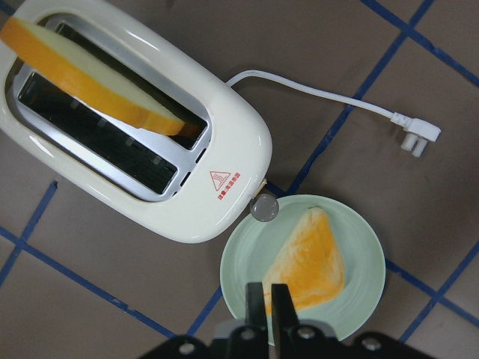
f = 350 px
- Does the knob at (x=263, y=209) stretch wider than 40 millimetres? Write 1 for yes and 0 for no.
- 0
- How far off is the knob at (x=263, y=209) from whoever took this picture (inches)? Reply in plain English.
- Looking through the camera, the knob at (x=263, y=209) is about 11.2 inches away.
